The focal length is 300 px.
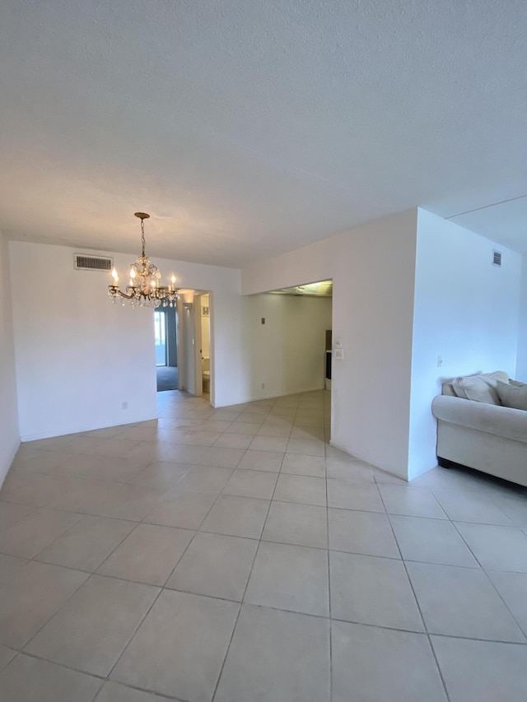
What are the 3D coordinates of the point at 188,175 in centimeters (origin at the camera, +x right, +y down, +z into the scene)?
(-52, -120, 204)

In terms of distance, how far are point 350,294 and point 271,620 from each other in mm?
2788

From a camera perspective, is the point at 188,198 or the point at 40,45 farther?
the point at 188,198

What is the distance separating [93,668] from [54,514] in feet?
4.52

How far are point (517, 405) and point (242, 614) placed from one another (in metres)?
3.01

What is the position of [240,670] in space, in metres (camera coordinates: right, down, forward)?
(-0.10, 1.33, 1.24)

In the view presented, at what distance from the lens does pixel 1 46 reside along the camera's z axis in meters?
1.10

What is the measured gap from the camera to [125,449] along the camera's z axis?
354 cm

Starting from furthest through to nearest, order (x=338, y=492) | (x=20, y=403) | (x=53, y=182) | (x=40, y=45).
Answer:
(x=20, y=403)
(x=338, y=492)
(x=53, y=182)
(x=40, y=45)

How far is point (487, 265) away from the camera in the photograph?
358 centimetres

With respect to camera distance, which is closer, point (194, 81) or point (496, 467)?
point (194, 81)

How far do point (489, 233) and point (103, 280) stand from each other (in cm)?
487

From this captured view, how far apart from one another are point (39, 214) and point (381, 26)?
3012 mm

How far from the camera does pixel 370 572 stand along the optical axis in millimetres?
1743

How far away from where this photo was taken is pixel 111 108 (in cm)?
142

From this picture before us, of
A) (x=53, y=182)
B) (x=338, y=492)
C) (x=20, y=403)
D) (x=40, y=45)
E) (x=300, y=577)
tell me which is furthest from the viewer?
(x=20, y=403)

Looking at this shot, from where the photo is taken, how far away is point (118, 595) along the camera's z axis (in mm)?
1604

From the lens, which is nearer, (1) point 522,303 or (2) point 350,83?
(2) point 350,83

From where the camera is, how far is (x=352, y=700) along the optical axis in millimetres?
1132

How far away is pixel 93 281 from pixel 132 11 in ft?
12.1

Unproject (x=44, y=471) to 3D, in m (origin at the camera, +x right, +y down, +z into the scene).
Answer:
(-2.20, 1.21, 2.99)

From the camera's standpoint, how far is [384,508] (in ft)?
7.75

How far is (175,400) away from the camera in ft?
19.8
